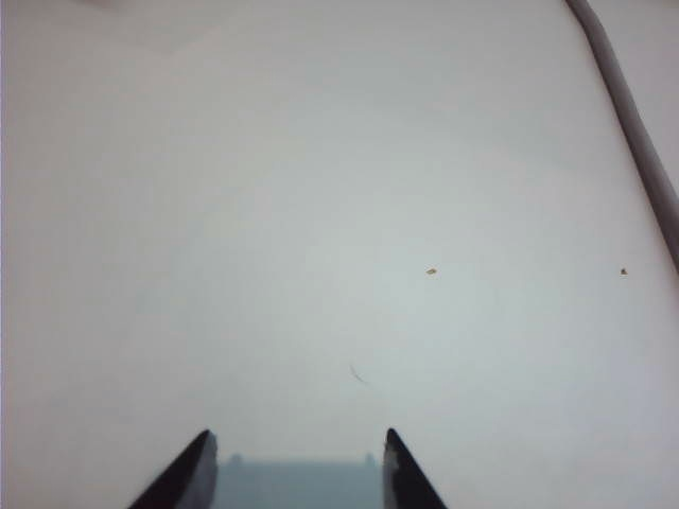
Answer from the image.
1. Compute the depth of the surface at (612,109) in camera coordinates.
Along the camera's viewing axis, the surface at (612,109) is 23.8 centimeters out.
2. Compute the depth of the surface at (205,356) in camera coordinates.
Along the camera's viewing axis, the surface at (205,356) is 16.1 centimeters out.
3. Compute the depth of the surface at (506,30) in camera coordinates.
Along the camera's viewing axis, the surface at (506,30) is 28.5 centimeters out.
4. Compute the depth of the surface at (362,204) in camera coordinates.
Along the camera's viewing axis, the surface at (362,204) is 20.2 centimeters out.
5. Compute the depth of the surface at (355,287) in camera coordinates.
Along the camera's viewing axis, the surface at (355,287) is 17.7 centimeters out.
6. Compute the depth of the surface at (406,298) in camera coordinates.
Along the camera's viewing axis, the surface at (406,298) is 17.4 centimeters out.
